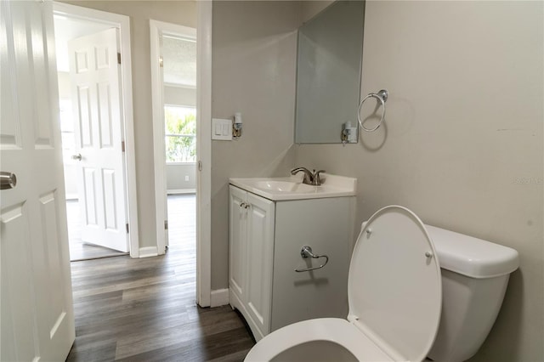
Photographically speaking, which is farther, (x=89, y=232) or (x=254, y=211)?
(x=89, y=232)

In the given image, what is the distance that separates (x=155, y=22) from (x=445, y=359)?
288 cm

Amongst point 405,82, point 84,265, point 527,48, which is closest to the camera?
point 527,48

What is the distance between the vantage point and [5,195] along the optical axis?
76 cm

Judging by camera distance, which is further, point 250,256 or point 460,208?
point 250,256

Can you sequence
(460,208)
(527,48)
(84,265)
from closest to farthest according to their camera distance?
(527,48)
(460,208)
(84,265)

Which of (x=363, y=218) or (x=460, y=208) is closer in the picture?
(x=460, y=208)

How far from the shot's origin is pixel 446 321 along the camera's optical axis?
701mm

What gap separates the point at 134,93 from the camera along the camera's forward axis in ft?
7.50

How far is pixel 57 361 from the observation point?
112 cm

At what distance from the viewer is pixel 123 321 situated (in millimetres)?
1539

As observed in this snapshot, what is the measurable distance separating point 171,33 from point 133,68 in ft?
1.53

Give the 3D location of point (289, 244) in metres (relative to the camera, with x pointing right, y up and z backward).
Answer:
(0.08, -0.30, -1.21)

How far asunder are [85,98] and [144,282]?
6.10 feet

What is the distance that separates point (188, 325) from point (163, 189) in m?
1.36

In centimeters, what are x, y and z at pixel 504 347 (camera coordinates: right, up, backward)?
(73, -53, -79)

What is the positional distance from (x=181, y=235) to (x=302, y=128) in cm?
210

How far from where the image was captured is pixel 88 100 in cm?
245

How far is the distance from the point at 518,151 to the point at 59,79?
20.0ft

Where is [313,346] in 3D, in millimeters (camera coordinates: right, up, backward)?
(139, -555, -850)

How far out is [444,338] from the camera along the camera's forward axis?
71 cm

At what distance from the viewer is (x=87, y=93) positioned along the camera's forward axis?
245 cm

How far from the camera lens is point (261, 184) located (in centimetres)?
166
